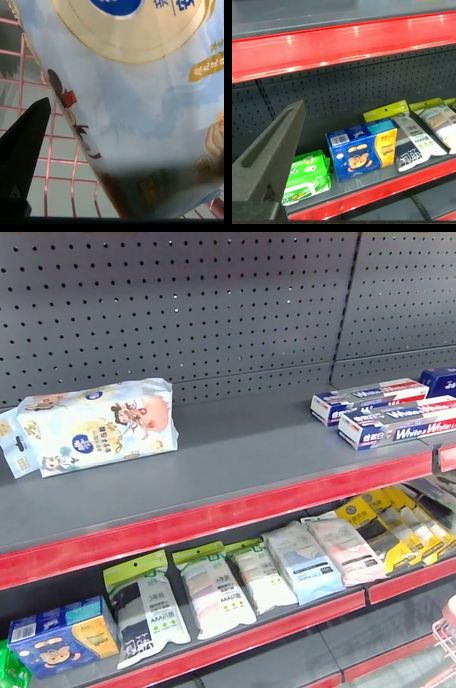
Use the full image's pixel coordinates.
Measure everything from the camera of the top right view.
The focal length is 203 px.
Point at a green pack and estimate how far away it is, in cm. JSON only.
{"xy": [308, 177], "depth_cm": 44.3}
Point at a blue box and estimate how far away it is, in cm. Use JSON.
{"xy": [359, 146], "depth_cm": 46.4}
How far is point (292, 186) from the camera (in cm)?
43.6
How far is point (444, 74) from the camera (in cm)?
72.1
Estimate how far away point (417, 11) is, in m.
0.243
